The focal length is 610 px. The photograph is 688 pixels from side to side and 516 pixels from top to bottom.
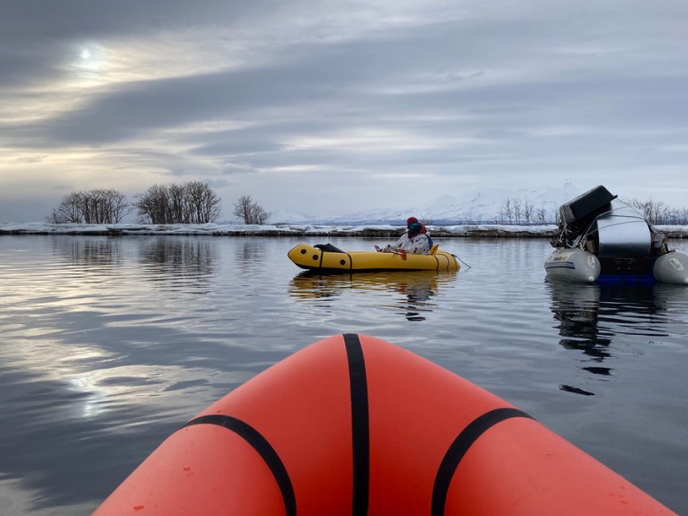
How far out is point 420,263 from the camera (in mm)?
17740

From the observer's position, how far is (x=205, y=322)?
28.3ft

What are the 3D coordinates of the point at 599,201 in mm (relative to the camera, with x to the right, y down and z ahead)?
(6196, -1375, 14903)

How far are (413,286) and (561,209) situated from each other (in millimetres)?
5597

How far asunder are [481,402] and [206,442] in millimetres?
1101

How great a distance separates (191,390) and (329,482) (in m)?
2.95

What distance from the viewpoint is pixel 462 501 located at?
2254mm

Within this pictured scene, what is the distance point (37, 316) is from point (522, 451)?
861 cm

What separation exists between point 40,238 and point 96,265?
149 feet

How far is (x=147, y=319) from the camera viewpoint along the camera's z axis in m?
8.93

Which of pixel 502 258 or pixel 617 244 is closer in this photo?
pixel 617 244

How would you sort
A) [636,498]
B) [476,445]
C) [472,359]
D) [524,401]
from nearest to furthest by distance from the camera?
1. [636,498]
2. [476,445]
3. [524,401]
4. [472,359]

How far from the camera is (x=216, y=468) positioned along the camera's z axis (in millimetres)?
2109

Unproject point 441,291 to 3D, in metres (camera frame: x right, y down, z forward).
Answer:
(2.07, 0.72, 13.01)

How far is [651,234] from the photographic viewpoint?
14774 millimetres

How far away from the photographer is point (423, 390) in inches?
99.8

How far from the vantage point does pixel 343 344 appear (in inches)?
106

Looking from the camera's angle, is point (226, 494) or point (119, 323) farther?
point (119, 323)

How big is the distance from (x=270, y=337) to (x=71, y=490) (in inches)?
170

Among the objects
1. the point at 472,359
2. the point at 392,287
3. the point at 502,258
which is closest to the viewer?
the point at 472,359

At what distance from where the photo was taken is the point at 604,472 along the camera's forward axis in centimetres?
212

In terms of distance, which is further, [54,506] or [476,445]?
[54,506]

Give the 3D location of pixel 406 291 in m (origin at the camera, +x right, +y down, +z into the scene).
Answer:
(1.30, 0.71, 12.86)
